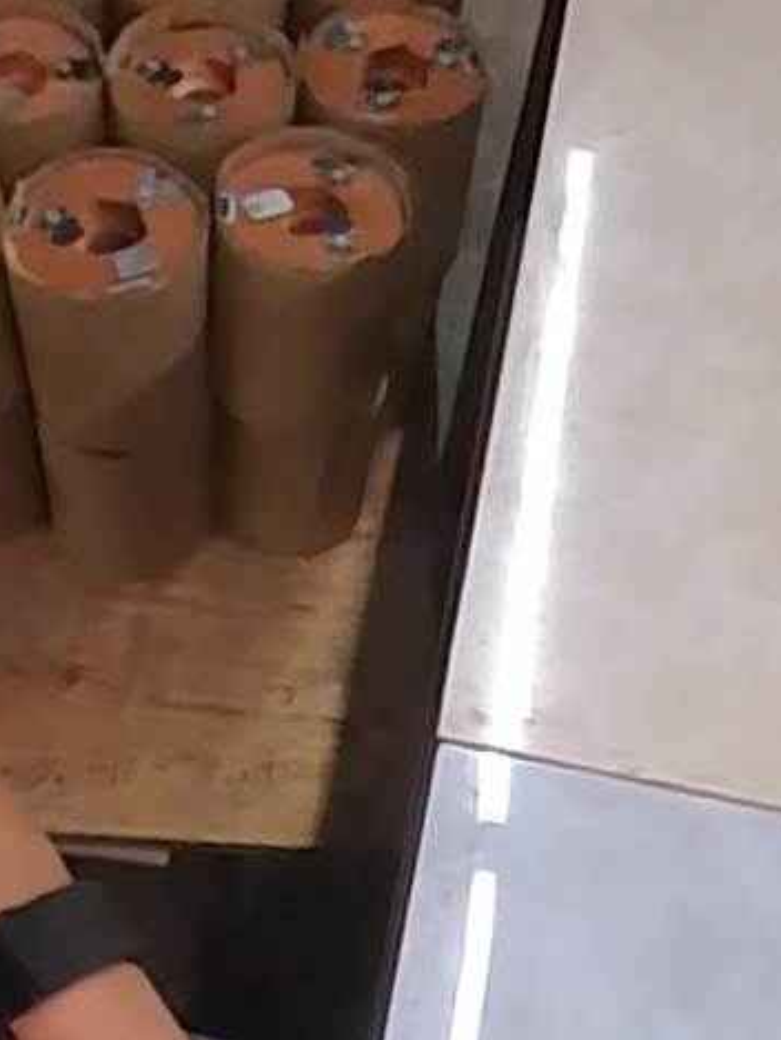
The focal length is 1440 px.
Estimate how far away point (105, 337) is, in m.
0.647
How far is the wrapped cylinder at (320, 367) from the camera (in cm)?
69.7
